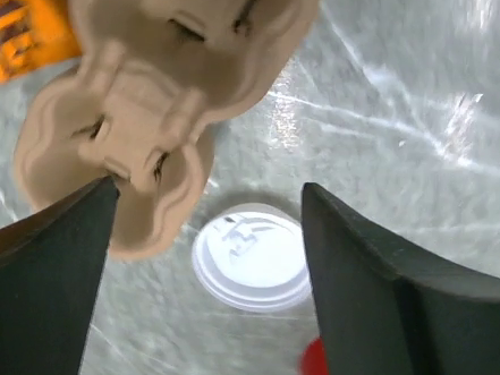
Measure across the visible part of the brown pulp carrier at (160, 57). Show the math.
Real size ~ 9.8 cm
Edge pixels: (70, 1), (245, 110)
Size in the image = sqrt((245 - 70)**2 + (110 - 1)**2) = 206 px
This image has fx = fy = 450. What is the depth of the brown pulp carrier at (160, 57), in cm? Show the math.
Depth = focal length * real size / size in the image = 450 * 9.8 / 206 = 21.4 cm
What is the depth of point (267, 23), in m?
0.20
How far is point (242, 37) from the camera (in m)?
0.23
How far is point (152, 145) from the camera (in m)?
0.28
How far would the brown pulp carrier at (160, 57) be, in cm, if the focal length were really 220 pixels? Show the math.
Depth = focal length * real size / size in the image = 220 * 9.8 / 206 = 10.5 cm
